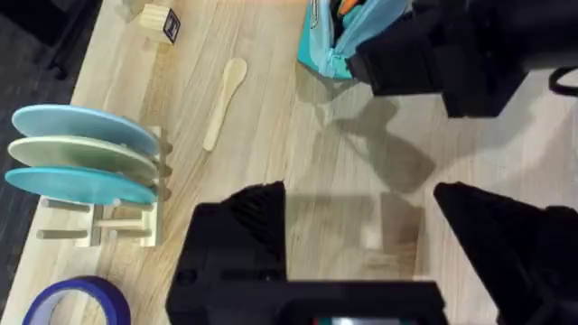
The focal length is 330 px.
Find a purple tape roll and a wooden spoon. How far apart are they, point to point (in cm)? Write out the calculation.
Purple tape roll: pixel (67, 302), depth ≈ 34.1 cm
Wooden spoon: pixel (226, 95), depth ≈ 36.5 cm
Gap in the image plane ≈ 27.3 cm
Depth gap = 36.5 - 34.1 = 2.4 cm
Distance = √(gap in the image plane² + depth gap²) = √(27.3² + 2.4²) = 27.4 cm
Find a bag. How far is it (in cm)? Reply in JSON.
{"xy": [330, 41], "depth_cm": 30.5}
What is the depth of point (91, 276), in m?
0.339
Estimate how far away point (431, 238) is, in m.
0.324
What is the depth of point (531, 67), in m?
0.165
